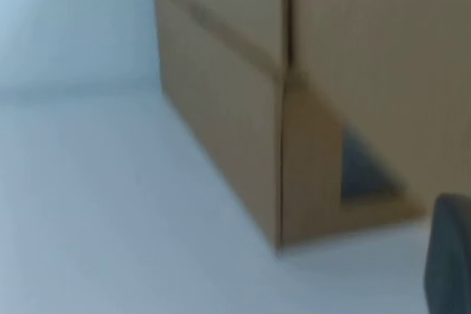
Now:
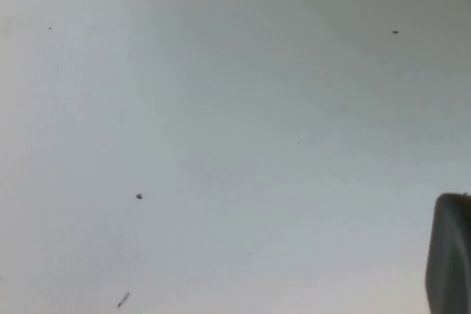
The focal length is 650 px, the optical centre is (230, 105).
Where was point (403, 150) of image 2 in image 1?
out of view
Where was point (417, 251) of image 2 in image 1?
out of view
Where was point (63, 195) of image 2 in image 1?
out of view
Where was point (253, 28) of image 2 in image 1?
out of view
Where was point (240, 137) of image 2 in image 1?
out of view
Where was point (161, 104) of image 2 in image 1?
out of view
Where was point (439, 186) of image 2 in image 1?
out of view
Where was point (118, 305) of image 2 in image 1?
out of view
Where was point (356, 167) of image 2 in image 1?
out of view
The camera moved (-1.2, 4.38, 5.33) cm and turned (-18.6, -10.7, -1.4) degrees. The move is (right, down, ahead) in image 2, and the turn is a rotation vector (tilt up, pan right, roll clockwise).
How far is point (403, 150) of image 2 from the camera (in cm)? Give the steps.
In image 1: out of view, so can't triangulate
Estimated depth ≈ 29.6 cm
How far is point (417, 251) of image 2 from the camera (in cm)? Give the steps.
In image 1: out of view, so can't triangulate
Estimated depth ≈ 25.6 cm
